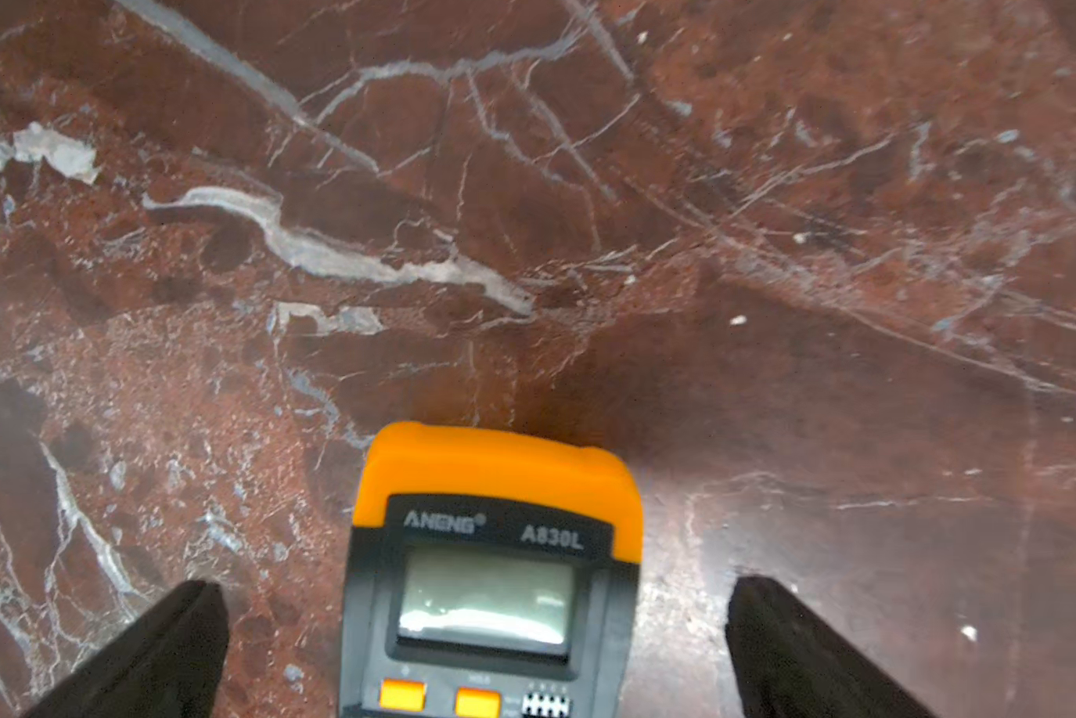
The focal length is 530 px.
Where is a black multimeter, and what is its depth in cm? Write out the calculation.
Pixel: (496, 543)
Edges: (344, 599), (632, 626)
Size in the image = √((632 − 344)² + (626 − 599)²) = 289 px
Actual size ≈ 6.6 cm
Depth = focal length × actual size / size in the image = 530 × 6.6 / 289 = 12.1 cm
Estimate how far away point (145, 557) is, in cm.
17.3
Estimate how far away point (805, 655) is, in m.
0.073
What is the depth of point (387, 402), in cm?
15.9
